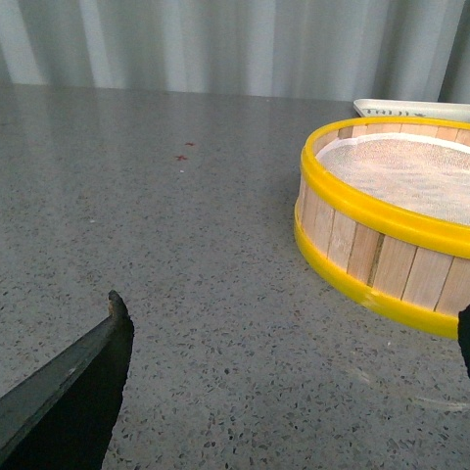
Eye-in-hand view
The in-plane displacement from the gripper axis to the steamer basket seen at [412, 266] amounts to 7 cm right and 5 cm down.
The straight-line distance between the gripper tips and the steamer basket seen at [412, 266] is 13 cm.
